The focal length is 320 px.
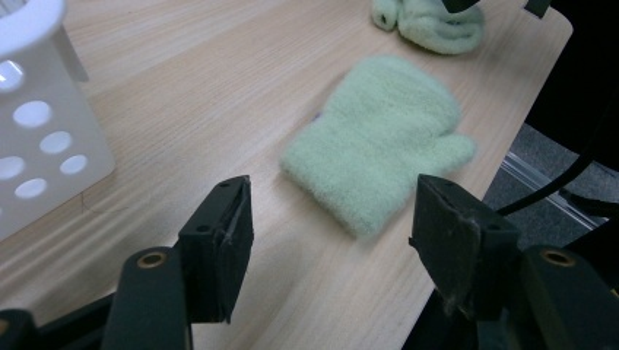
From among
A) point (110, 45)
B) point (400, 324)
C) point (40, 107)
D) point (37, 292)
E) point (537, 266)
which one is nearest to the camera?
point (537, 266)

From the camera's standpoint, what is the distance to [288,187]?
6.29 inches

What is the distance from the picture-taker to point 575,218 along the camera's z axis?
101.1 cm

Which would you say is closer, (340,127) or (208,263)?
(208,263)

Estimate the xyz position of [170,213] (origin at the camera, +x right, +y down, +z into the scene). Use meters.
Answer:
(-0.062, 0.017, 0.140)

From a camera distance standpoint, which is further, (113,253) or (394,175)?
(394,175)

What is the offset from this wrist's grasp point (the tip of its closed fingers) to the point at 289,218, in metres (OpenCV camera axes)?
(-0.019, 0.013, 0.038)

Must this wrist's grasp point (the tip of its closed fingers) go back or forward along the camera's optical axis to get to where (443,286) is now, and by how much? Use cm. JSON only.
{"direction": "back", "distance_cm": 3.0}

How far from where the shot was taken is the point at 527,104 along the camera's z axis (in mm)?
236

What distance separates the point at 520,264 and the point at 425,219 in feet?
0.10

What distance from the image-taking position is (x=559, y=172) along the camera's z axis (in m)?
1.07

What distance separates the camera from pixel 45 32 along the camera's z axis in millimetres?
72

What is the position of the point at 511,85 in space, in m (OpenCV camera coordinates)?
(0.156, -0.070, 0.243)

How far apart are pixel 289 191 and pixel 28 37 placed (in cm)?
11.0

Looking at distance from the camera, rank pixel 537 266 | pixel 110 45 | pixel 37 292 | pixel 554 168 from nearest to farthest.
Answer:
pixel 537 266, pixel 37 292, pixel 110 45, pixel 554 168

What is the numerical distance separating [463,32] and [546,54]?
0.10 meters

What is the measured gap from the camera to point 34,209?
0.392ft

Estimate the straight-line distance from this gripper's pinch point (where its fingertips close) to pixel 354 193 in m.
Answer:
0.03

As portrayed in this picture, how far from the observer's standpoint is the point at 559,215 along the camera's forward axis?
1005 mm

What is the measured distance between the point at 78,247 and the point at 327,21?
0.21m

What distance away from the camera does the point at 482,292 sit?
0.231 ft

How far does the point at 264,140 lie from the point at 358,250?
75 mm

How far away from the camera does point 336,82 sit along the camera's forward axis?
0.671 ft

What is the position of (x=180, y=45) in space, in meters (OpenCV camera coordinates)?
(-0.079, -0.079, 0.191)

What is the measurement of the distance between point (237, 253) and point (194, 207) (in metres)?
0.07

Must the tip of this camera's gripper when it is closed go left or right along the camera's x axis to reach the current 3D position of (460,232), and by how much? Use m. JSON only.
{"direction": "right", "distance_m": 0.026}

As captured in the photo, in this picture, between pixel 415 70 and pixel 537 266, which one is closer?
pixel 537 266
